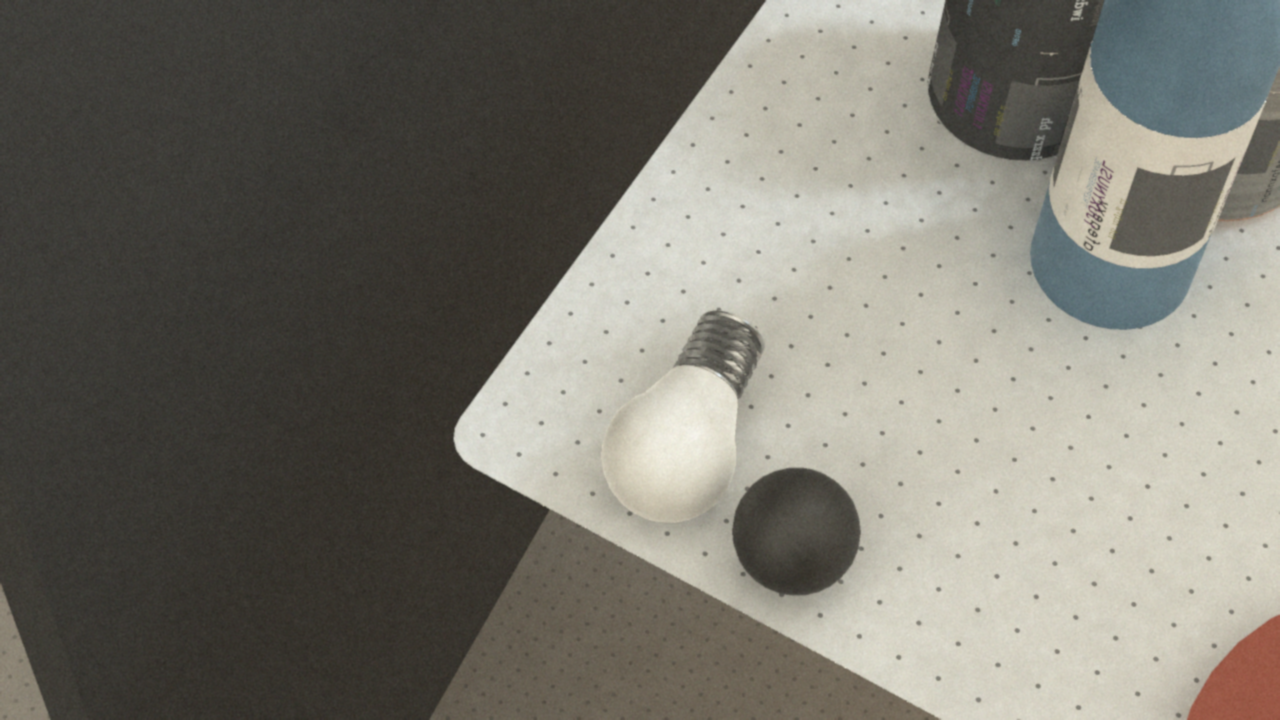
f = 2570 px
Question: Tell me how far into the scene the ball at [796, 531] sits, measured from the camera. (in mm) Number only.
Answer: 834

Question: Tell me how far into the scene pixel [615, 552] sits, measured from the camera. (in mm) Number only.
Answer: 1559

Question: Tell me how far into the scene the bulb at [684, 425] sits, measured from the camera. (in mm) Number only.
Answer: 848

Question: Tell me how far into the scene pixel [974, 613] sits, measured from the camera. (in mm) Number only.
Answer: 866

Question: Tell me how far into the scene pixel [1019, 49] sits, measured from the camera. (in mm) Number only.
Answer: 910

Question: Tell me how far into the scene pixel [2, 571] sits, measured from the camera. (in mm) Number only.
Answer: 875

Question: Let me know the depth of pixel [620, 487]. (in mm) Number only.
Answer: 856

Question: How far away does pixel [1245, 143] sit from the point where this was shot? (in mm) Number only.
Answer: 854

